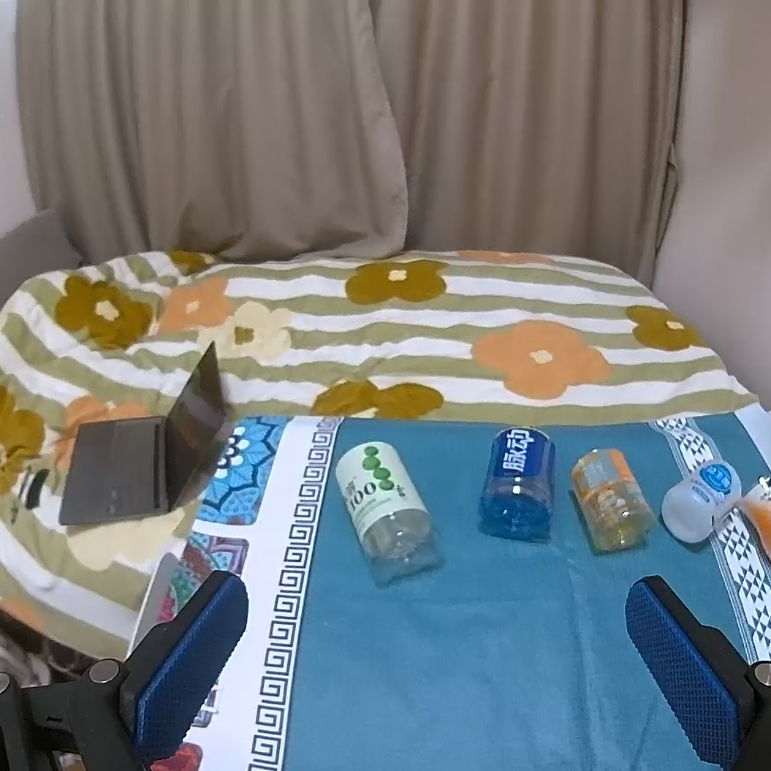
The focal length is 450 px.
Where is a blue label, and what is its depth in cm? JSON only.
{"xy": [517, 453], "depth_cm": 39.4}
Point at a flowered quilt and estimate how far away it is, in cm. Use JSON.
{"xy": [476, 335], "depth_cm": 97.1}
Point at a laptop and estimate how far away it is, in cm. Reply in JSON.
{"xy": [131, 466], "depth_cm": 68.4}
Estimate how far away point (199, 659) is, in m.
0.079
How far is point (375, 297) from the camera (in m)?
1.073
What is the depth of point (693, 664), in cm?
7.4
